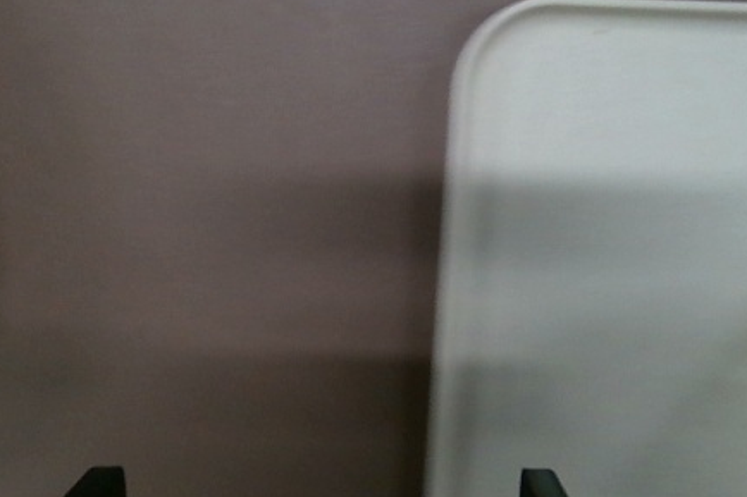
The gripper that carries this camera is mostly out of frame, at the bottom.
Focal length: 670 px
1. Specify the displacement of the fingertips to the tray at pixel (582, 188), resolved along the gripper's left-right, up-down and forward-back axes. Report lengths in metres. Answer in a sentence.
The end effector reaches the tray with its fingertips after moving 0.093 meters right, 0.065 meters up and 0.111 meters forward.
